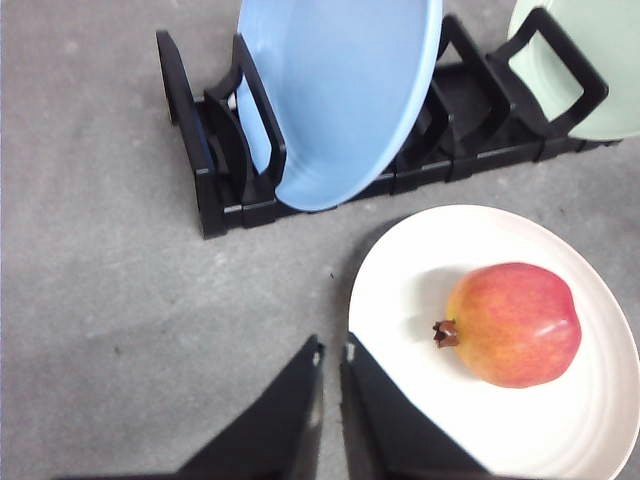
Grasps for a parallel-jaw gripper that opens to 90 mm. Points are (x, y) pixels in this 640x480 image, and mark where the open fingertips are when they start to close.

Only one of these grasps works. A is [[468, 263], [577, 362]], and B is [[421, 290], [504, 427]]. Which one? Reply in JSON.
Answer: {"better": "A", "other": "misses"}

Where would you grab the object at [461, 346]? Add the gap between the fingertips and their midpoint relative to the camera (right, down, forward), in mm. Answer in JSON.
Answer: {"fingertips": [[501, 261], [514, 394]], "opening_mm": 87, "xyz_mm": [110, 53, 287]}

